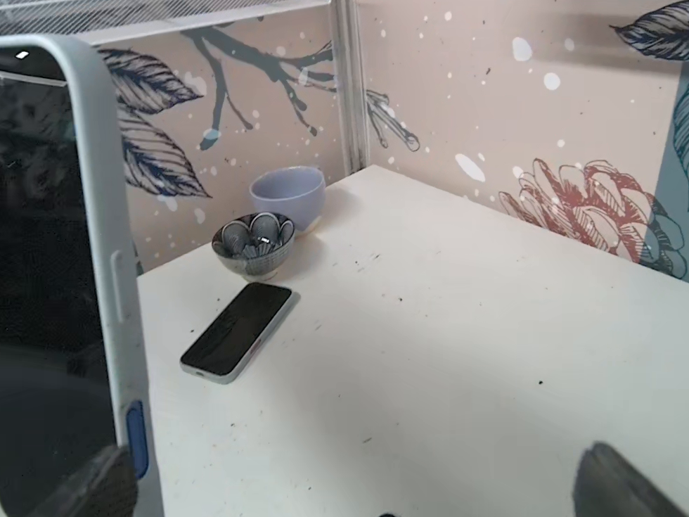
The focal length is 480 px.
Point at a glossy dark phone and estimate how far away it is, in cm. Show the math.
Pixel: (249, 318)
Opposite edges: (201, 373), (276, 286)
Apparent span = sqrt((276 - 201)^2 + (373 - 286)^2) = 115 px
Real span: about 13.8 cm
Depth = focal length * real span / apparent span = 480 * 13.8 / 115 = 57.6 cm
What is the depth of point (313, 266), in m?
0.683
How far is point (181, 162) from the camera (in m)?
0.776
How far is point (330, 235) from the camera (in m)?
0.750
